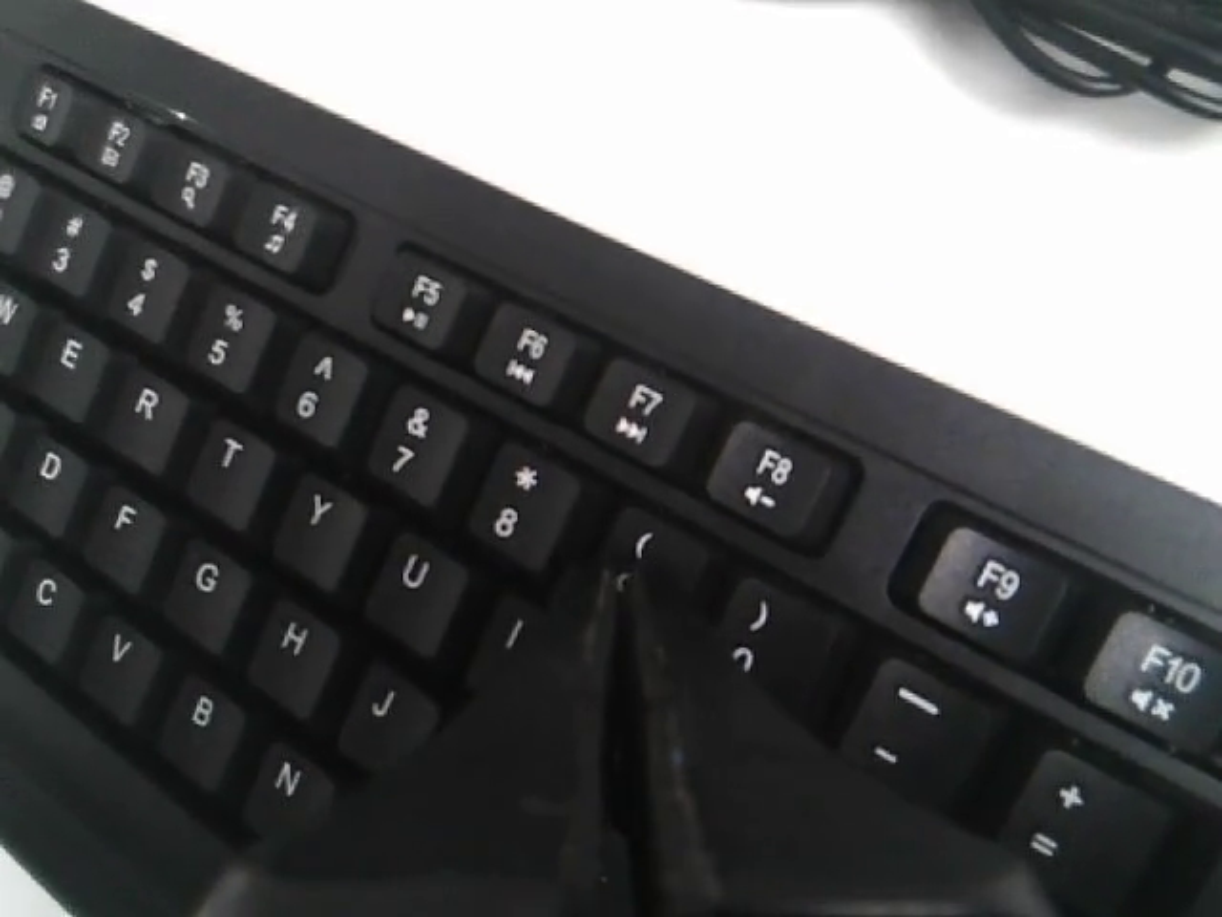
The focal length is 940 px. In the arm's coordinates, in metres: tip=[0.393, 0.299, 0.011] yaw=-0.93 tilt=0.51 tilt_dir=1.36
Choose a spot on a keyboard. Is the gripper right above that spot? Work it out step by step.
Keyboard: pixel (333, 396)
Spot straight below the gripper: (636, 673)
Error right in the image ≈ -0.050 m
Error up in the image ≈ 0.037 m
Image right, in the arm's axes = (cos(yaw), sin(yaw)) = (cos(-0.93), sin(-0.93)) = (0.598, -0.802)
Image up, in the arm's axes = (-sin(yaw), cos(yaw)) = (0.802, 0.598)
Move = error right · image right + error up · image up = -0.050 · (0.598, -0.802) + 0.037 · (0.802, 0.598) = (0.000, 0.062) m
Goal = tip + move = (0.393, 0.299) + (0.000, 0.062) = (0.393, 0.361) m
Length of the move = √(0.000² + 0.062²) = 0.062 m
Lined up (within 0.02 m)? 0.062 ≥ 0.02, so no
